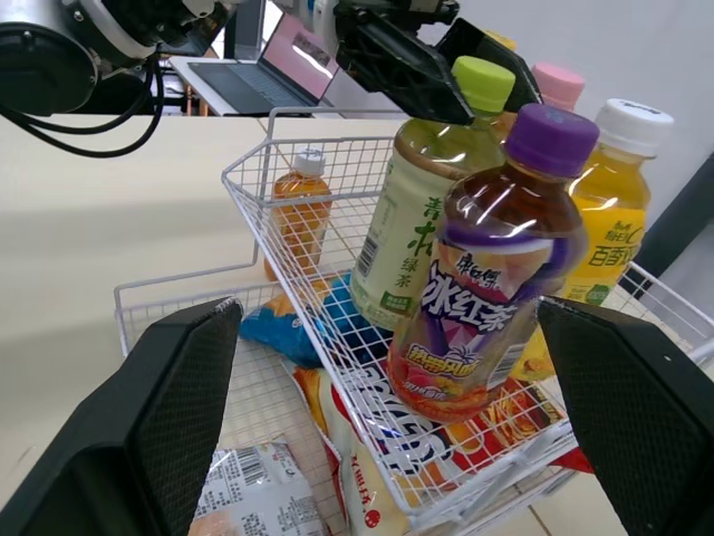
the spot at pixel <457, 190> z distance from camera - 0.192 m.
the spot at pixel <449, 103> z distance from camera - 0.194 m.
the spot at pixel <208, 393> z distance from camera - 0.081 m.
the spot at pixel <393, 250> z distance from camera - 0.254 m.
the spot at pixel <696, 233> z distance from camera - 0.682 m.
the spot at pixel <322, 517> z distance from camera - 0.306 m.
